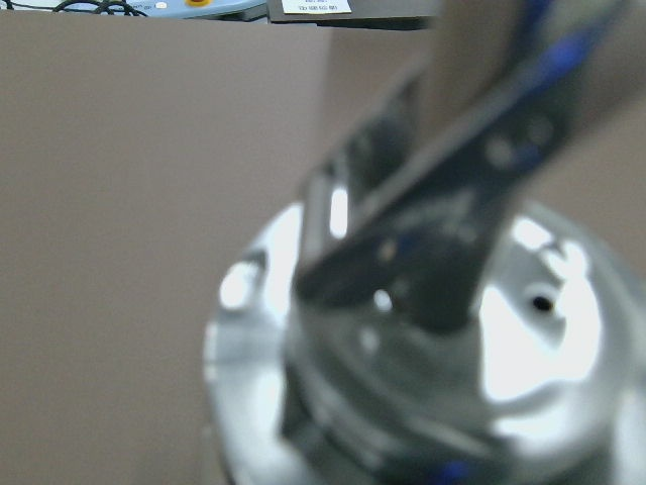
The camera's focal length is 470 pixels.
The distance between the lens and the point at [333, 15] is 541 mm.
The distance between the lens and the point at [178, 280] is 250 mm.
The distance between the lens and the point at [386, 183] is 123 mm.
The distance between the lens and the point at [163, 309] is 238 mm.
The distance between the lens and the point at [260, 440] is 135 mm.
The distance between the lens and the point at [455, 431] is 134 mm.
The distance between the lens and the point at [468, 273] is 130 mm.
Going straight from the point at [468, 273] to the point at [163, 309] covers 165 mm.
